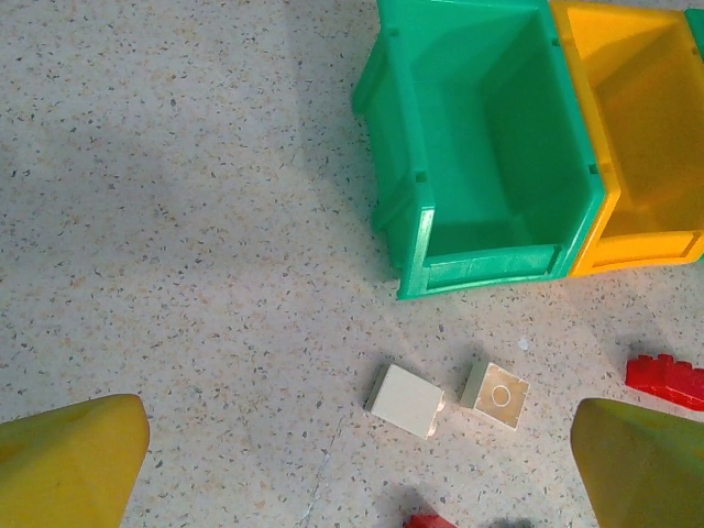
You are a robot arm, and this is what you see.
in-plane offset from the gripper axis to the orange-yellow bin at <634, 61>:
218 mm right and 63 mm up.
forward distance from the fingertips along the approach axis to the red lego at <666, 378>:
158 mm.
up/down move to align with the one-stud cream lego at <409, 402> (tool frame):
117 mm down.
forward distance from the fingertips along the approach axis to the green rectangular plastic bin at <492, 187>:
250 mm.
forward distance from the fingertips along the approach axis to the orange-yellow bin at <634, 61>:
311 mm.
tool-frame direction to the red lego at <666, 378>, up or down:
Down.
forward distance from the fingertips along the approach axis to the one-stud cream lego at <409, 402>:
123 mm.
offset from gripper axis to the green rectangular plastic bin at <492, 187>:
101 mm right and 23 mm down.
